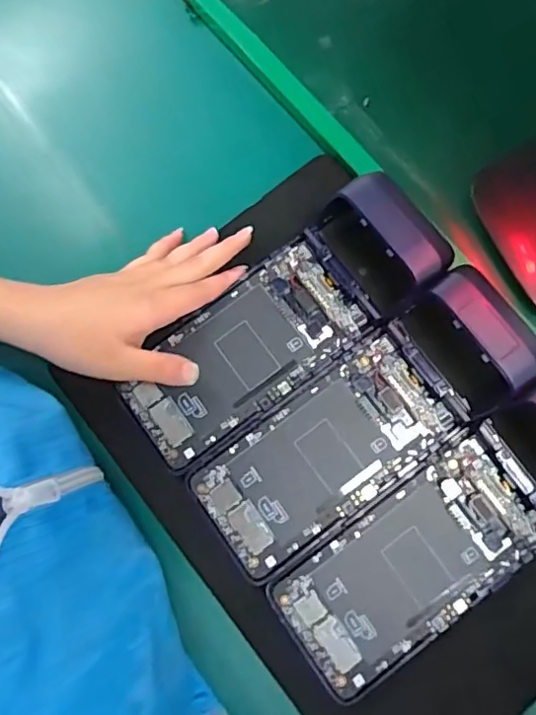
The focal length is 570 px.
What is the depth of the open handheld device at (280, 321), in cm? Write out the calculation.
Edge pixels: (150, 438), (419, 210)
True size ≈ 22.8 cm
Apparent size = √((419 - 150)² + (438 - 210)²) = 353 px
Distance from the camera = focal length × true size / apparent size = 570 × 22.8 / 353 = 36.8 cm
